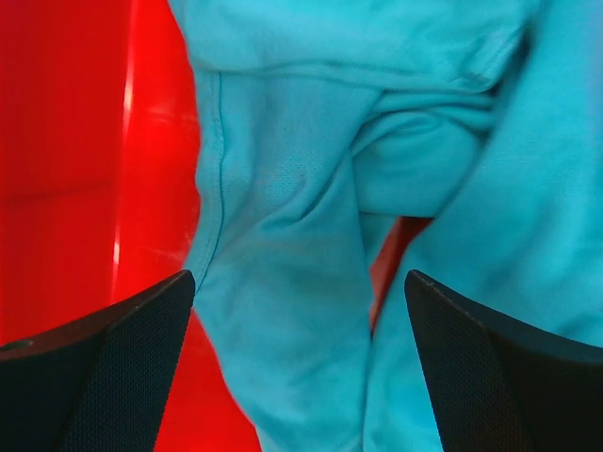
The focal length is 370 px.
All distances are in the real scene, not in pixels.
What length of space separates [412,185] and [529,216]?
0.049 meters

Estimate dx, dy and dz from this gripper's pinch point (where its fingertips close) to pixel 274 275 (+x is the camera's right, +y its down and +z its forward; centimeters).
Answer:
(-1.2, 0.2, 2.8)

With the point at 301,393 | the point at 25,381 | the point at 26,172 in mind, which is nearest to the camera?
the point at 25,381

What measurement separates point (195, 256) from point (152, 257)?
2.9 cm

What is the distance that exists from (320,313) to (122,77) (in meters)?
0.150

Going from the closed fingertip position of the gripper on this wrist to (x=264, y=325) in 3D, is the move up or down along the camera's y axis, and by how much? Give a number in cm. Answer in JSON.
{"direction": "down", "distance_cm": 3.0}

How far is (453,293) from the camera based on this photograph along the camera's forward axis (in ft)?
0.376

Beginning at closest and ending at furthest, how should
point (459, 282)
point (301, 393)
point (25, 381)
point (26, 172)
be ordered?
point (25, 381)
point (26, 172)
point (459, 282)
point (301, 393)

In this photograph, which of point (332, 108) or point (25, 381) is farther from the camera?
point (332, 108)

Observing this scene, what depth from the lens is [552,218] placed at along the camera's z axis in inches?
5.78

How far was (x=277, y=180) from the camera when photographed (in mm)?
160

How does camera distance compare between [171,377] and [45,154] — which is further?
[45,154]

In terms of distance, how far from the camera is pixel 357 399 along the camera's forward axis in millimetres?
202

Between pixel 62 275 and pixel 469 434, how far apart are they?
179 millimetres

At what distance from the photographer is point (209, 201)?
185 mm

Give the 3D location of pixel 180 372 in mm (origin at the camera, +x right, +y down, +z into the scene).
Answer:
(-76, 89, 230)

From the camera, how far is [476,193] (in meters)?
0.156

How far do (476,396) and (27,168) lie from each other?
0.173 meters

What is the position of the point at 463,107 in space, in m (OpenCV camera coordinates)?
(0.068, -0.052, 0.156)

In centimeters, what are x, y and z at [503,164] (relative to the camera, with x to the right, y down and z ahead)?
(8.1, -2.7, 14.8)

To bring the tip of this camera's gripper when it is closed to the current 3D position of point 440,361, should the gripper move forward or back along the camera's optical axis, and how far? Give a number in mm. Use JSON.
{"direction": "back", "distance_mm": 39}

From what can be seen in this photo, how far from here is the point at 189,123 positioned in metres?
0.185

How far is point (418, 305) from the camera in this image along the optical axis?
0.433 ft

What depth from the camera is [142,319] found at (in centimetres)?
10.2

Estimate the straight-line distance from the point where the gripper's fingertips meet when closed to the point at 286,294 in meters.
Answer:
0.034

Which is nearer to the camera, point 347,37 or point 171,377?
point 171,377

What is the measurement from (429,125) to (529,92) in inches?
1.51
